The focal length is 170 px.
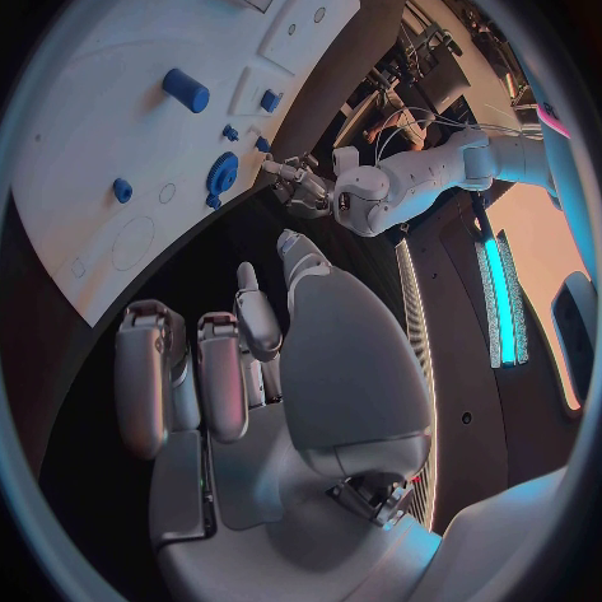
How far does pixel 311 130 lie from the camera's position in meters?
0.440

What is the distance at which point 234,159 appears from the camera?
0.215 meters

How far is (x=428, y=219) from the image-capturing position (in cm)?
213.5

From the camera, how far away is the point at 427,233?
2.029 meters

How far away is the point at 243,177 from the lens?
0.309 meters

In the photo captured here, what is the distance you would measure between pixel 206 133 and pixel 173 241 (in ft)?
0.475

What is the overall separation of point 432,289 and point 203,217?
6.647ft

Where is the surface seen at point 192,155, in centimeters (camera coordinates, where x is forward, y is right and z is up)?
(14.8, -12.5, 13.6)

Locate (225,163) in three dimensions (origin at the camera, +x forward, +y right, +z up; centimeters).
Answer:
(20.4, -10.7, 16.0)

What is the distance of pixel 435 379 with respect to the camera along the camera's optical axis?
41.78 inches

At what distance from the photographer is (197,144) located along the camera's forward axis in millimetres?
143

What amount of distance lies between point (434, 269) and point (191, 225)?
2.221 meters

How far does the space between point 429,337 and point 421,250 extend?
1.157 meters

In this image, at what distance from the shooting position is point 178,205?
0.598 ft

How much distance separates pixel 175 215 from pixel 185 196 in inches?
1.02

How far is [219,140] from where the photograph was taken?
0.560 feet

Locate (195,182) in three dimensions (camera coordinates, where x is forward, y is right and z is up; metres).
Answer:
(0.186, -0.143, 0.130)
